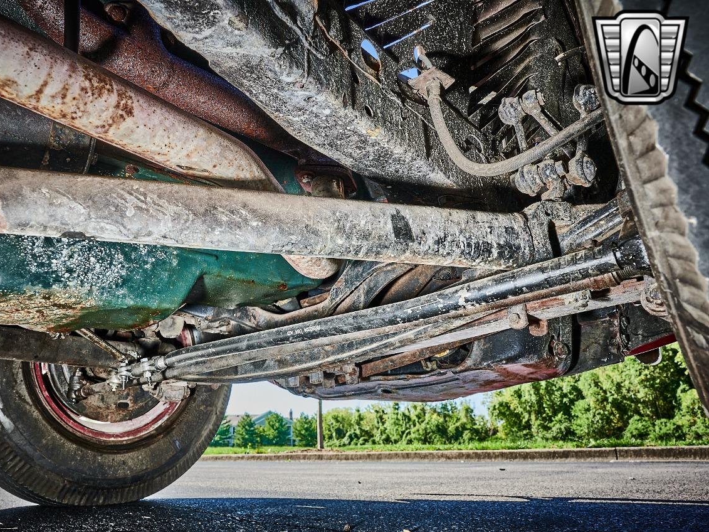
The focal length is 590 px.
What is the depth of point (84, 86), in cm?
62.4
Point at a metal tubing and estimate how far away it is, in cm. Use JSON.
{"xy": [421, 307], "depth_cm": 89.1}
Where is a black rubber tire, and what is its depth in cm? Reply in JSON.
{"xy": [58, 453], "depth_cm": 132.0}
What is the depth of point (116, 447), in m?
1.42
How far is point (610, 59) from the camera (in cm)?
51.6
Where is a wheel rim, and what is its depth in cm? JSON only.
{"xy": [103, 409], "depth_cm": 144.0}
